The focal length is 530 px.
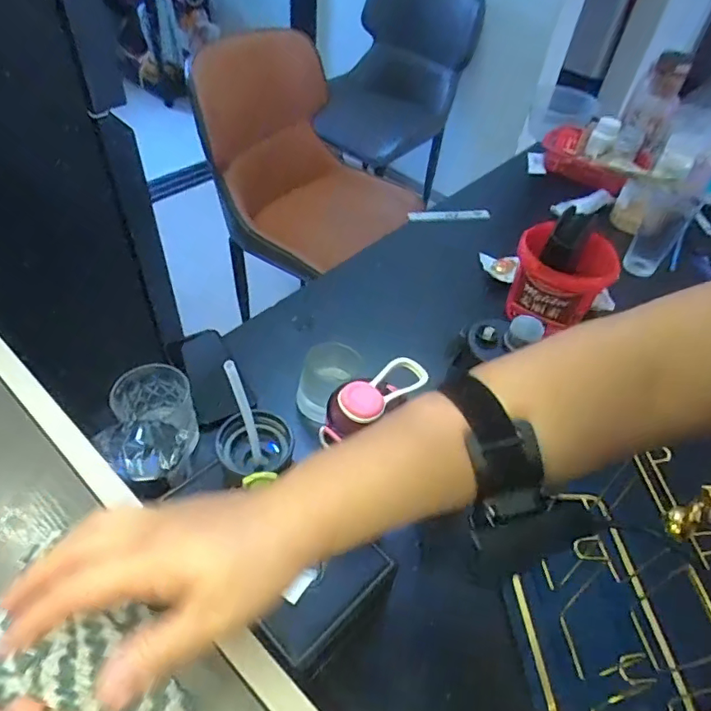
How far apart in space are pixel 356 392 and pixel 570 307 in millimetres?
433

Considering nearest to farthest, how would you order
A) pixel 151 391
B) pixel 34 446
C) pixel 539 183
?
pixel 34 446 < pixel 151 391 < pixel 539 183

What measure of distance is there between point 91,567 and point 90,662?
0.058 metres

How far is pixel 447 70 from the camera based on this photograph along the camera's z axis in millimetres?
2095

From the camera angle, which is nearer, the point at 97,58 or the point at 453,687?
the point at 453,687

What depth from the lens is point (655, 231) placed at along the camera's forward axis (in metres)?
0.952

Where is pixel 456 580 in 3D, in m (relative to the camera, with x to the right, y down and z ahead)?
(0.100, 0.224, 0.531)

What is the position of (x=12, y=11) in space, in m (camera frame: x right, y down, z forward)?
(-0.562, -0.563, 0.873)

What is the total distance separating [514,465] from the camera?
28.1cm

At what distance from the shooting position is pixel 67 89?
978 mm

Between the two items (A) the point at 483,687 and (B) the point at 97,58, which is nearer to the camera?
(A) the point at 483,687

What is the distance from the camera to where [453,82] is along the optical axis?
2252 millimetres

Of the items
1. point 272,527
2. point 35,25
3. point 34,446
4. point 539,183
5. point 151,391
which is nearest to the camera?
point 272,527

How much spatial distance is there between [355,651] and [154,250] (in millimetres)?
1020

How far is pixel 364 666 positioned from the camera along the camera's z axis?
0.519m

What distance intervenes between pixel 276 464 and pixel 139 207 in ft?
2.909

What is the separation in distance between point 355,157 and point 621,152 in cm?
110.6

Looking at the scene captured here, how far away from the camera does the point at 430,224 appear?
1.005 meters

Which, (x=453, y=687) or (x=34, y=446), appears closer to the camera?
(x=34, y=446)

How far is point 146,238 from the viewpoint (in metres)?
1.220

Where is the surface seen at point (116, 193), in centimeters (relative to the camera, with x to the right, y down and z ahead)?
(-50.5, -34.2, 112.6)

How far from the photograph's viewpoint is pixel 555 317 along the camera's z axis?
75.7cm

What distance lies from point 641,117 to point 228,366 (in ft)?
3.809
